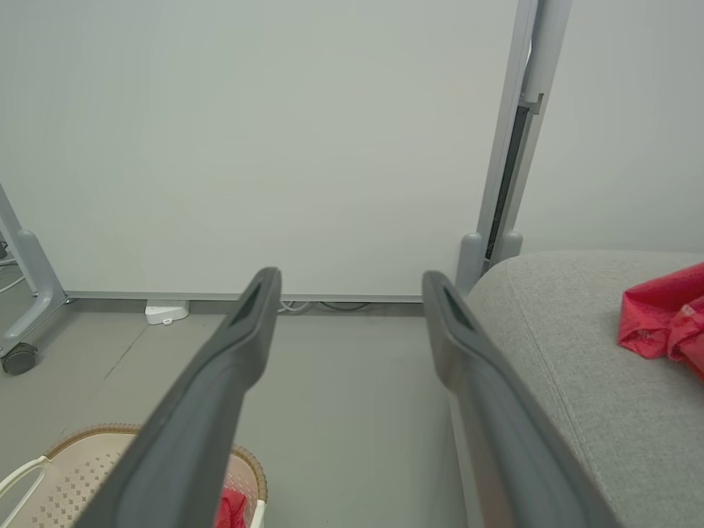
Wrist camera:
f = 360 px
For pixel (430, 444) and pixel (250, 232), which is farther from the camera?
pixel (250, 232)
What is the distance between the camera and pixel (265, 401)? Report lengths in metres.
0.676 m
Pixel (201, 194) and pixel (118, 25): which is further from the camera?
pixel (201, 194)
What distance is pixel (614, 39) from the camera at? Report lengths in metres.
0.529 m
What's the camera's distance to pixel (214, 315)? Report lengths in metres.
0.881 m
